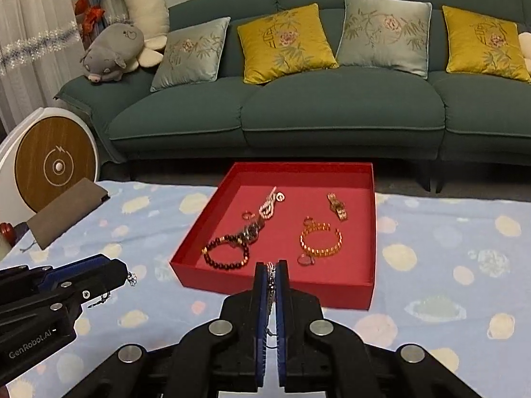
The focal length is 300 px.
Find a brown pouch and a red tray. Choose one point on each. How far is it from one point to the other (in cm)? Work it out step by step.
Brown pouch: pixel (85, 195), depth ≈ 59.4 cm
Red tray: pixel (306, 197), depth ≈ 48.5 cm
Difference across the image ≈ 49.2 cm
Depth difference = 59.4 − 48.5 = 10.9 cm
Distance = √(difference across the image² + depth difference²) = √(49.2² + 10.9²) = 50.4 cm
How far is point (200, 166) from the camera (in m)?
1.49
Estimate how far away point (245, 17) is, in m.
1.41
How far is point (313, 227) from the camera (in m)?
0.42
